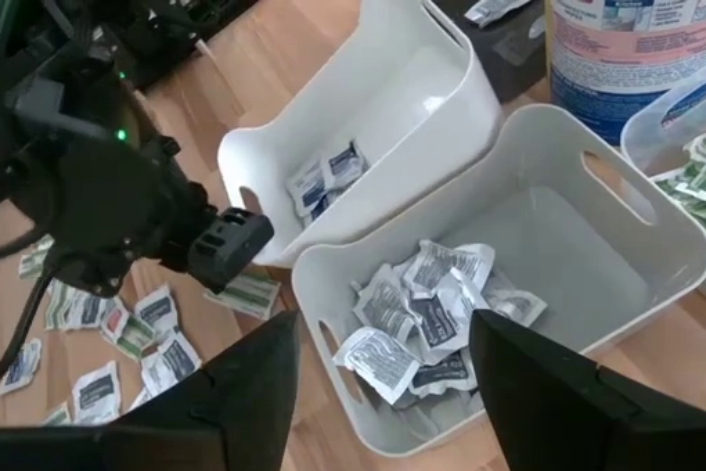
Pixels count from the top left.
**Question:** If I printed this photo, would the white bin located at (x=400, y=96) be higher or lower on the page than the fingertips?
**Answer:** The white bin located at (x=400, y=96) is higher in the photo.

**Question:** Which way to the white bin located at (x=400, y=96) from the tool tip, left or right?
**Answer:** My answer: right.

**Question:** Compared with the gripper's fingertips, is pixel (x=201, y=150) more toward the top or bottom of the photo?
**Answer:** Pixel (x=201, y=150) is closer to the top edge than the gripper's fingertips.

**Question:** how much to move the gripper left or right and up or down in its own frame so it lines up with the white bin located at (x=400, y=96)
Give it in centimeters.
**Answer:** It's 3.4cm right and 4.3cm up.

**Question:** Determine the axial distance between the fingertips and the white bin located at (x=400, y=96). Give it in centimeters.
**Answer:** 32.3cm or so.

